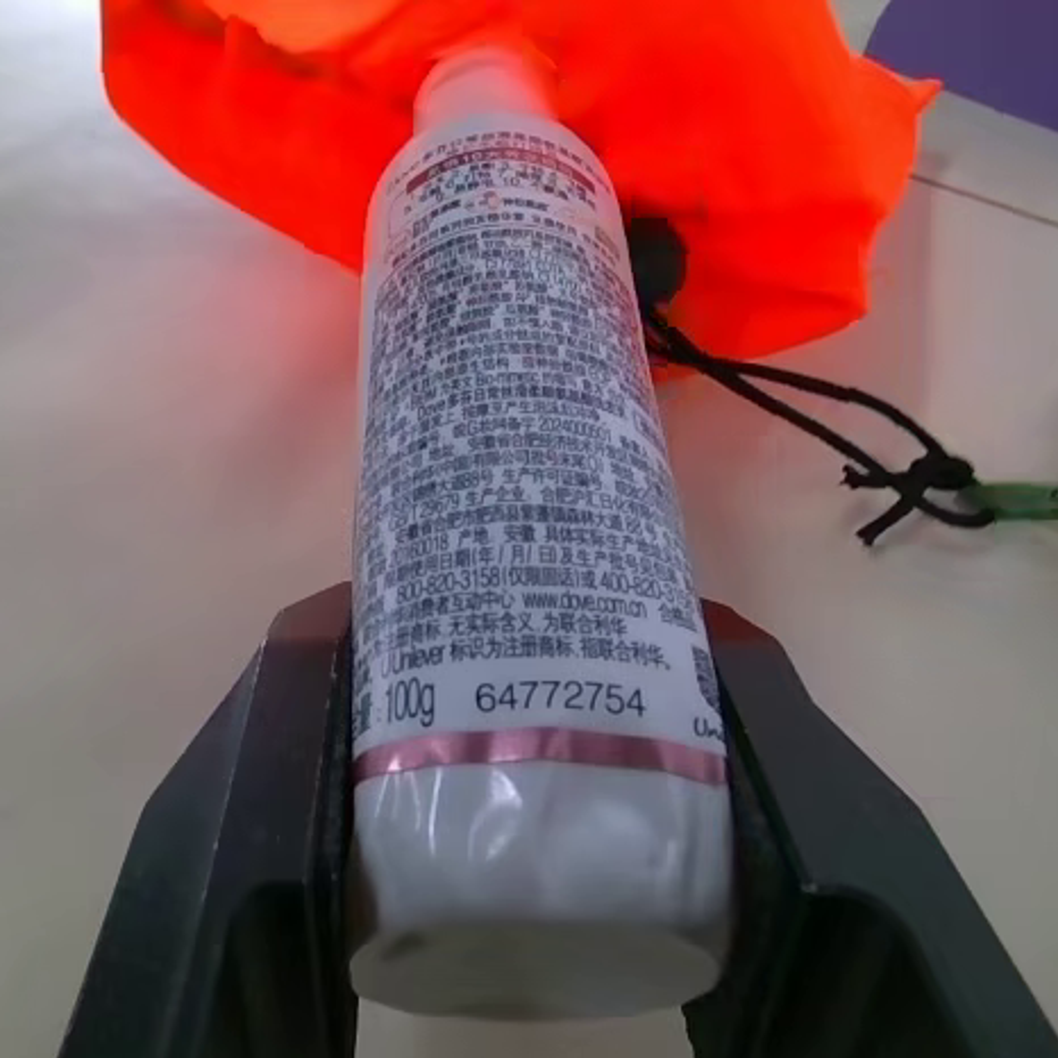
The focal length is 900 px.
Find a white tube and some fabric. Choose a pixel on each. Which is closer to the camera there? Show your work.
White tube: pixel (541, 811), depth ≈ 5.7 cm
Fabric: pixel (214, 89), depth ≈ 16.5 cm
Compare the depths: 5.7 < 16.5
Answer: white tube
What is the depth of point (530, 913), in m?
0.056
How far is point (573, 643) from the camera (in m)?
0.062
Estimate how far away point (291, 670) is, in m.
0.069
